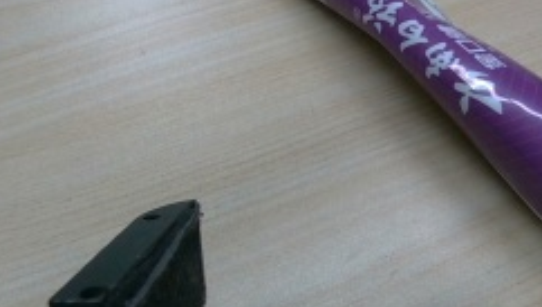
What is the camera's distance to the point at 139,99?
0.547 feet

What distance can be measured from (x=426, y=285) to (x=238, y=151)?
69 millimetres

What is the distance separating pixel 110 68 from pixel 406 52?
0.099 m

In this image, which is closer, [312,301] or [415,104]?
[312,301]

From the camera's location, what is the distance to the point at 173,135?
15.8 cm

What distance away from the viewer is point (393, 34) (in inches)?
5.76

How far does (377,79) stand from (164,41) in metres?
0.076

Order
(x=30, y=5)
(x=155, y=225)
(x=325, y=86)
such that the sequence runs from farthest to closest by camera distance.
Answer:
1. (x=30, y=5)
2. (x=325, y=86)
3. (x=155, y=225)

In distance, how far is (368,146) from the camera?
0.494 ft

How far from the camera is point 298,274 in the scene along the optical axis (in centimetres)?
12.9

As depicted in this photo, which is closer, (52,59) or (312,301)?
(312,301)

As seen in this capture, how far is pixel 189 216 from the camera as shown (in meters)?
0.094

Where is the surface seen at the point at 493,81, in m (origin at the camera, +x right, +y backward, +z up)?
(0.060, -0.125, 0.020)

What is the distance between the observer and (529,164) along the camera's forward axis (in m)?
0.119

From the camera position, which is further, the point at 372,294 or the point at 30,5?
the point at 30,5

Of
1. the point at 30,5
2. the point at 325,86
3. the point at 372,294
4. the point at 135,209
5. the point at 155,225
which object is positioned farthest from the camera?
the point at 30,5

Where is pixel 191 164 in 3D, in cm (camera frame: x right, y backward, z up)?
(-2.3, -15.1, -0.4)

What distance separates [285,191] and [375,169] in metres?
0.028

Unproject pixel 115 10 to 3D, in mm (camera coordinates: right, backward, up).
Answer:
(-56, -192, 52)

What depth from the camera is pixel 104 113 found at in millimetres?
165

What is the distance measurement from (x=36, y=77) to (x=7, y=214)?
51 mm

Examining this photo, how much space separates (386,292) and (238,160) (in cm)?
5.9

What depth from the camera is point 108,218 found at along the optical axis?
5.63 inches
